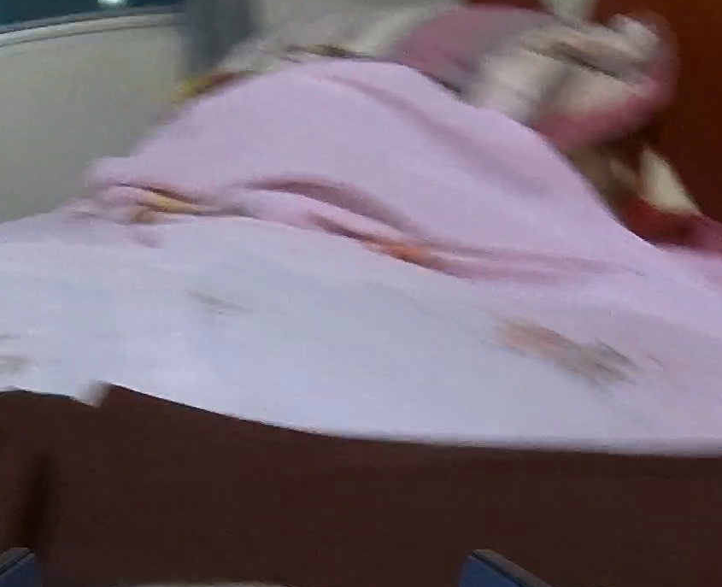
Which of the striped pillow at (553, 60) or point (68, 135) is the shorter distance from the camera? striped pillow at (553, 60)
Which has more distance from the camera: the garment at (168, 487) or the bedspread at (339, 325)? bedspread
depth of point (435, 167)
In mm, please. Number only. 624
What distance is point (52, 561) from the camera at? In mm, please. Number only. 217
